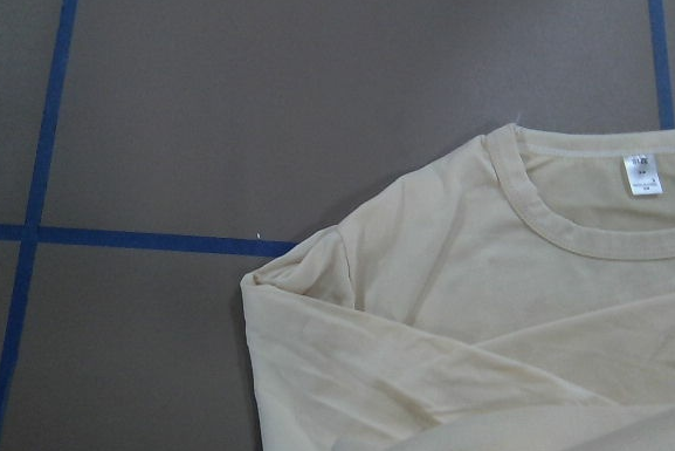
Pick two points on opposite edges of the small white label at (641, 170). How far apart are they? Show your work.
Real size ~ 2.6 cm
Endpoints: (638, 154), (647, 193)
Size in pixels = sqrt((647 - 638)**2 + (193 - 154)**2) = 40 px
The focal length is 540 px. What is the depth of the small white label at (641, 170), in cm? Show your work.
Distance from the camera = focal length * real size / size in pixels = 540 * 2.6 / 40 = 35.1 cm
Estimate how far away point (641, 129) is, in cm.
35.0
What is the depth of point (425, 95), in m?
0.354
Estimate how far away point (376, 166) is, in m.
0.344
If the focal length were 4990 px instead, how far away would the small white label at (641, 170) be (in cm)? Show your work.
Distance from the camera = focal length * real size / size in pixels = 4990 * 2.6 / 40 = 324.4 cm
